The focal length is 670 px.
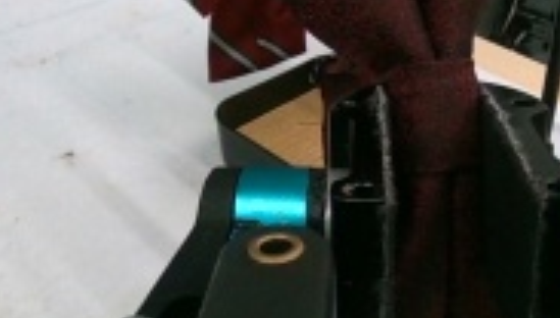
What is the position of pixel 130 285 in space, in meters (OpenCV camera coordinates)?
(-0.064, 0.055, 0.306)

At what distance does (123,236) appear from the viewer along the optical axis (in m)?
0.331

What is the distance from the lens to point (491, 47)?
48.7 cm

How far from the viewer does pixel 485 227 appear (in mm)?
96

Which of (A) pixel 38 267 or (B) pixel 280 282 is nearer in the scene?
(B) pixel 280 282

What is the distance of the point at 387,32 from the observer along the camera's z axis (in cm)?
9.6

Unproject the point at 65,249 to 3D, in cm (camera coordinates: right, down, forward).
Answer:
(-9.8, 4.1, 32.7)

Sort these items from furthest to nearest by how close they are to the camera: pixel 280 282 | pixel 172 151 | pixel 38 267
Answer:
pixel 172 151
pixel 38 267
pixel 280 282

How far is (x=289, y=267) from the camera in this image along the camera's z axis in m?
0.067

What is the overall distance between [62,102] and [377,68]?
14.11 inches

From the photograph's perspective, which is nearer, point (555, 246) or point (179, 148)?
point (555, 246)

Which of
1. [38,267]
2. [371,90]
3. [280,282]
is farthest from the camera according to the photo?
[38,267]

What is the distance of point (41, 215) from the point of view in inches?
13.59

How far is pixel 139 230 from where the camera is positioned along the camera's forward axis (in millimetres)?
334

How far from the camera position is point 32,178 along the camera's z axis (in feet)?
1.210

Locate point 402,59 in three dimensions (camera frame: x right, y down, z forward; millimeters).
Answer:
(19, -15, 99)

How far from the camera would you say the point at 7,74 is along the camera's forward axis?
0.457 meters

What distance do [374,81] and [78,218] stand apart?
0.269 m

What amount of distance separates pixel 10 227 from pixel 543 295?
0.307m

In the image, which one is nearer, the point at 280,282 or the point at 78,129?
the point at 280,282

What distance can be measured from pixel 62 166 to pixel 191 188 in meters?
0.074

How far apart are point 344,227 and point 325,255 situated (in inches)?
0.47
